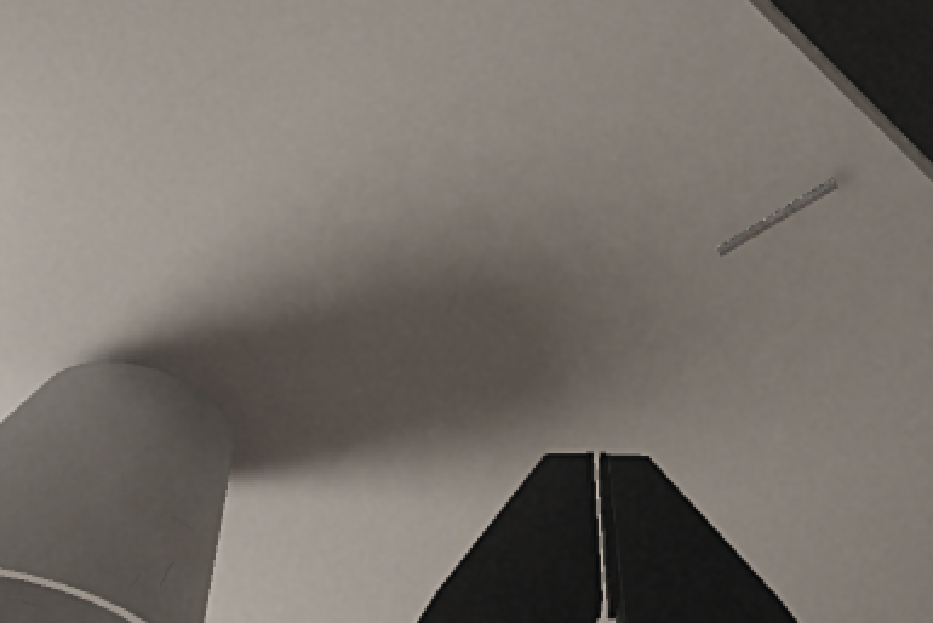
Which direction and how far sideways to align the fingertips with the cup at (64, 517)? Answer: left by 124 mm
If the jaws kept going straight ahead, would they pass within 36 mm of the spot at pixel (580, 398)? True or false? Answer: false
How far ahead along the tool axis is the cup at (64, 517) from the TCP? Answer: roughly 30 mm
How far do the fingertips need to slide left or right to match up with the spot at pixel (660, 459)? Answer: right by 35 mm
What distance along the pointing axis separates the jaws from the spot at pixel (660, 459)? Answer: roughly 91 mm
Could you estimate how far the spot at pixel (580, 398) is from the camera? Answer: roughly 238 mm
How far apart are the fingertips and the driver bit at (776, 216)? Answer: roughly 106 mm
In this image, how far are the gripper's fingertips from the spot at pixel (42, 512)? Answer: roughly 146 mm
